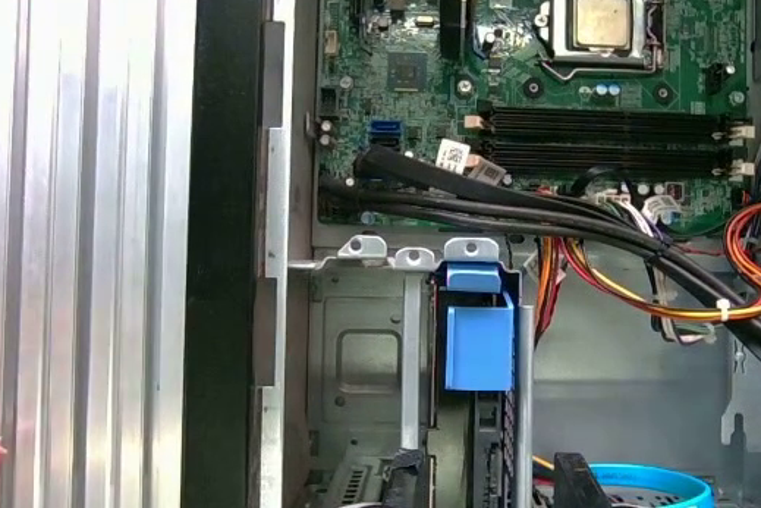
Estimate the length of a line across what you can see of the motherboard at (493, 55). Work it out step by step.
Physical span: about 24.4 cm
Opposite edges: (321, 53), (746, 59)
Span in the image = sqrt((746 - 321)^2 + (59 - 53)^2) = 425 px
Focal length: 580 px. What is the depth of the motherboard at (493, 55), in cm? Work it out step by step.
Distance from the camera = focal length * physical span / span in the image = 580 * 24.4 / 425 = 33.3 cm
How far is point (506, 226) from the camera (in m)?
0.25
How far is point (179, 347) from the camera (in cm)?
33.2
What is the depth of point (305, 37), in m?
0.30
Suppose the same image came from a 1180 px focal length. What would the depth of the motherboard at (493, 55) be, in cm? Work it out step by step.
Distance from the camera = focal length * physical span / span in the image = 1180 * 24.4 / 425 = 67.7 cm
